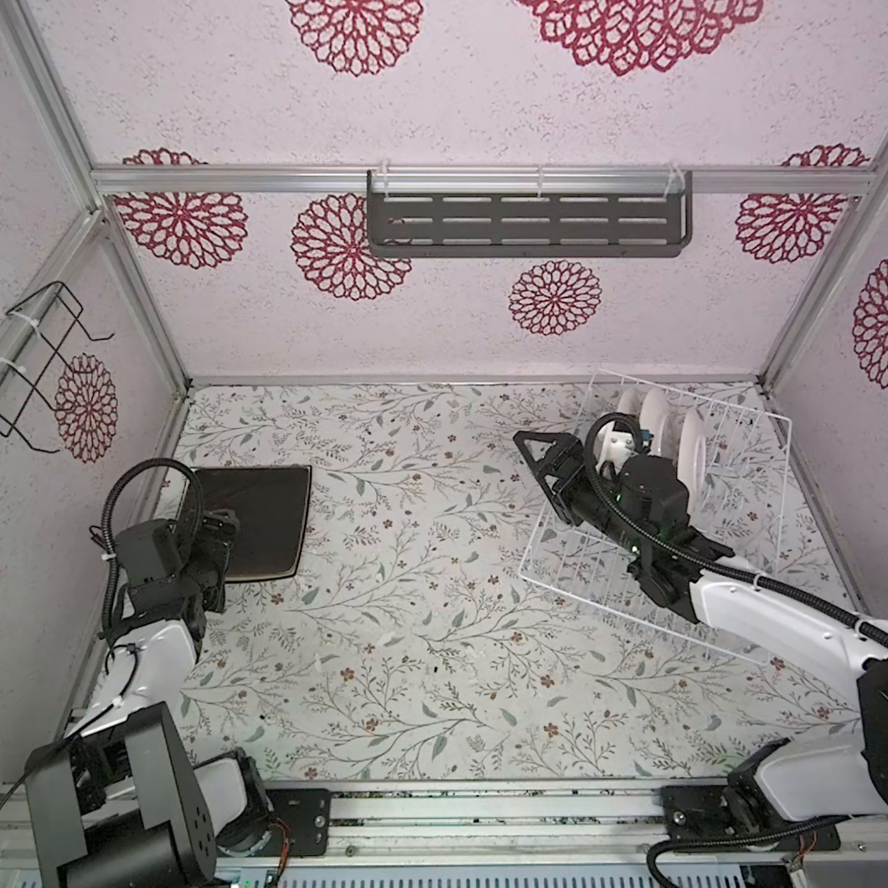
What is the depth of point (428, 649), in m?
0.898
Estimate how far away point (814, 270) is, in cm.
108.5
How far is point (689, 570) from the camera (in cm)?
62.4
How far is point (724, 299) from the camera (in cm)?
114.7
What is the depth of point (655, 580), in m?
0.643
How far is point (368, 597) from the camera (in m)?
0.947
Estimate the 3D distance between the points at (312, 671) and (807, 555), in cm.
79.2
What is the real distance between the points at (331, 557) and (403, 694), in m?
0.246
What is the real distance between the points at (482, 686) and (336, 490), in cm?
40.9
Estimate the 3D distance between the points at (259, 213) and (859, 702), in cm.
98.7
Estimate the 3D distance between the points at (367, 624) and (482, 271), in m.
0.624
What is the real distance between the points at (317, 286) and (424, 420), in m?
0.308
